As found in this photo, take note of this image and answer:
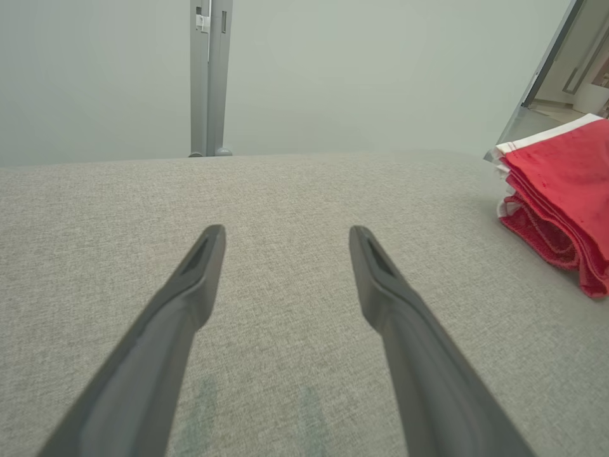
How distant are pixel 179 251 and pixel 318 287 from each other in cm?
9.5

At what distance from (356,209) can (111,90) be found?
42.8 centimetres

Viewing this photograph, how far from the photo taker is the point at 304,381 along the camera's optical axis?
152mm

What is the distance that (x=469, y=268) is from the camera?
259mm

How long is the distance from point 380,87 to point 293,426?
741 millimetres

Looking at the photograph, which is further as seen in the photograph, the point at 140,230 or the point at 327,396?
the point at 140,230

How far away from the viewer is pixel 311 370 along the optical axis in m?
0.158

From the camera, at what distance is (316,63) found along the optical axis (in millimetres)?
612

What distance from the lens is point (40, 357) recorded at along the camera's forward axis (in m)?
0.129

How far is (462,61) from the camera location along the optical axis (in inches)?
31.31

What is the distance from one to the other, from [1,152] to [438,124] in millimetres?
970

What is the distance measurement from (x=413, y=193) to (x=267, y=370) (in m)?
0.266

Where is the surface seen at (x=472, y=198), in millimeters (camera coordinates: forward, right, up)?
(376, 198, 36)

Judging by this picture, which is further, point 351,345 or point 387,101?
point 387,101

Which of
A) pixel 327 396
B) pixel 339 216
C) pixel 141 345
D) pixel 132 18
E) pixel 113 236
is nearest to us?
pixel 141 345

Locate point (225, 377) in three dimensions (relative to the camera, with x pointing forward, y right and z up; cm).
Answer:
(14.4, -3.7, -7.0)

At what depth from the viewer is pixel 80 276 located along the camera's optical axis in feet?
0.548

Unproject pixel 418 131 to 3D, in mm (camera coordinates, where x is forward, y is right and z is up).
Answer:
(861, 311, 267)

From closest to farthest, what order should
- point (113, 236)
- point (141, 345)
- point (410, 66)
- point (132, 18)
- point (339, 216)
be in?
point (141, 345)
point (113, 236)
point (339, 216)
point (132, 18)
point (410, 66)

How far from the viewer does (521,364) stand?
0.636ft

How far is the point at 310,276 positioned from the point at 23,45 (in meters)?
0.495

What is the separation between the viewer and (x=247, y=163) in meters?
0.325

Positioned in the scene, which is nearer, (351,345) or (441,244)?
(351,345)
